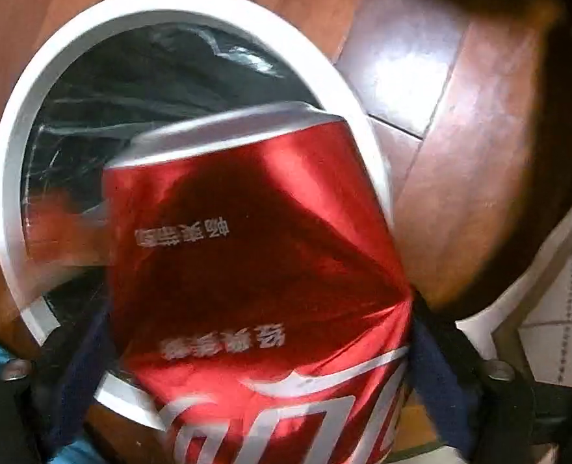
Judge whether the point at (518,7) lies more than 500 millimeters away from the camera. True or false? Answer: False
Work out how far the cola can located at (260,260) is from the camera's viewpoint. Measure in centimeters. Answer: Approximately 9.6 centimeters
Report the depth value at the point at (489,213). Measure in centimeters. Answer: Approximately 38.7 centimeters
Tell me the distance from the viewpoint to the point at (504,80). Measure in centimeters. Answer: Approximately 35.8 centimeters
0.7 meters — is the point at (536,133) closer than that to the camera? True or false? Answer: True
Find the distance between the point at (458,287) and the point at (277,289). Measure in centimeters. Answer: Approximately 36.9 centimeters
